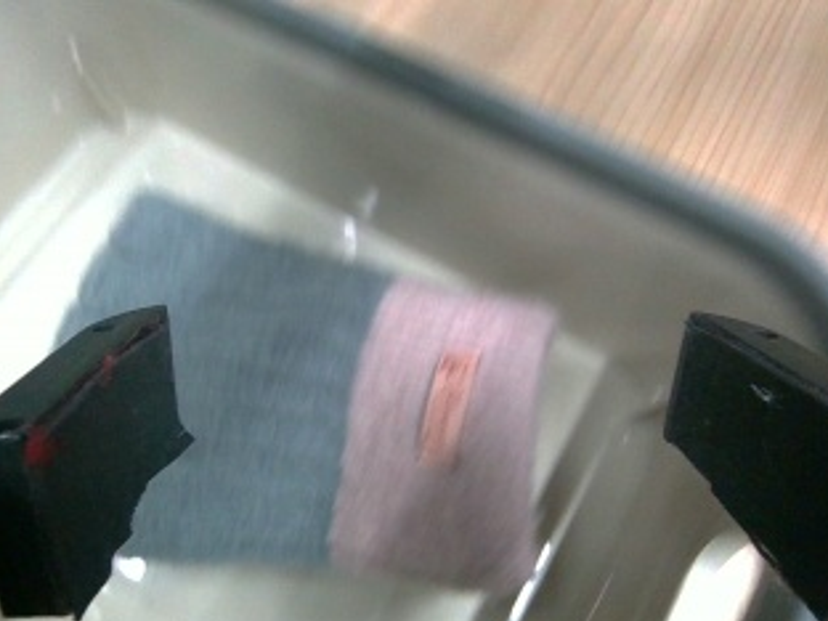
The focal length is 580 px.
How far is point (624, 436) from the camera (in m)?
0.186
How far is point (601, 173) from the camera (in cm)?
13.0
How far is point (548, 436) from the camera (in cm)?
18.9
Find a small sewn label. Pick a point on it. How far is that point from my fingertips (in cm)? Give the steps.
Where the fingertips would meet: pixel (418, 357), depth ≈ 11.4 cm
Small sewn label: pixel (452, 380), depth ≈ 15.3 cm
Ahead = object depth - fingertip depth = 15.3 - 11.4 = 3.9 cm
Right of the fingertips ≈ 1.3 cm
Down from the fingertips ≈ 0.9 cm
Distance = √(ahead² + right² + down²) = √(3.9² + 1.3² + 0.9²) = 4.2 cm
